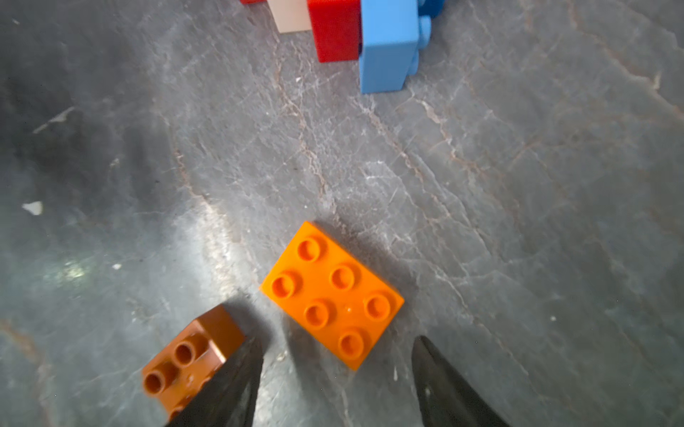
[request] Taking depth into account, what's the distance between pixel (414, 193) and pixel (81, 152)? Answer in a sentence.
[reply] Pixel (81, 152) lies at a distance from pixel (414, 193) of about 0.171 m.
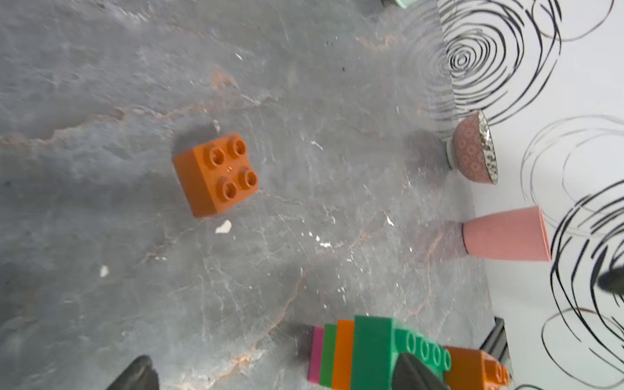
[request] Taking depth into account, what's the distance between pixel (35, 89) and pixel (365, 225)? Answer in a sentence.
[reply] Pixel (365, 225) lies at a distance from pixel (35, 89) of about 0.260 m.
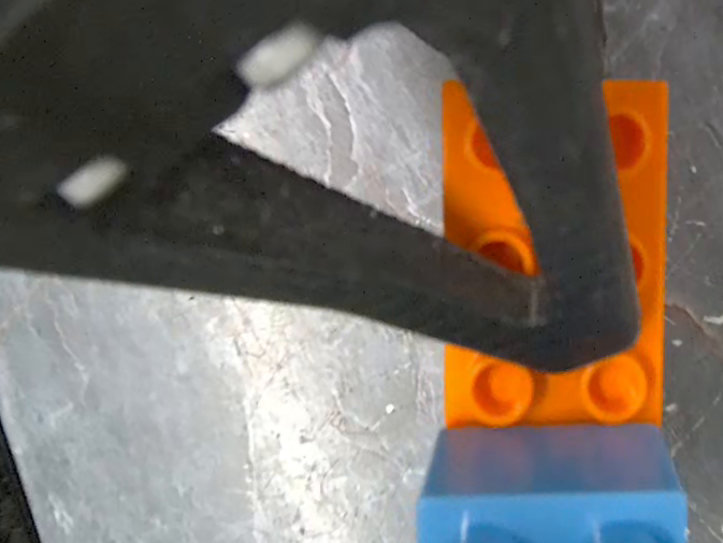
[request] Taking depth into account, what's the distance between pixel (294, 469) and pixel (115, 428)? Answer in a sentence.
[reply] Pixel (115, 428) lies at a distance from pixel (294, 469) of about 0.040 m.
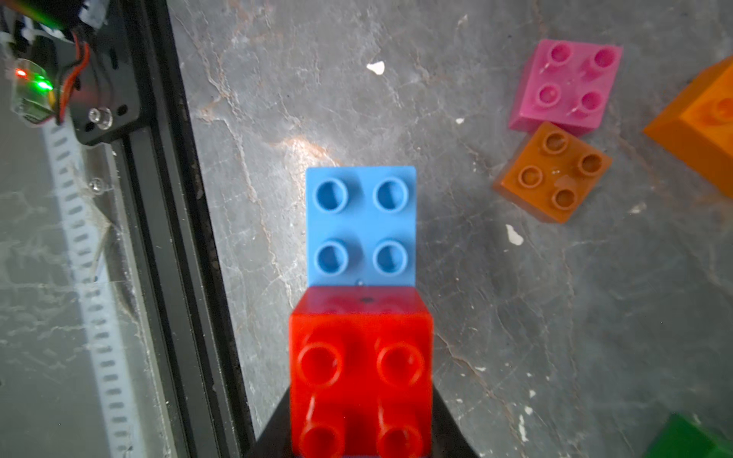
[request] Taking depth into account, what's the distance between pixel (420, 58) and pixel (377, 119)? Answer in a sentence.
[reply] Pixel (377, 119) lies at a distance from pixel (420, 58) of about 0.038 m.
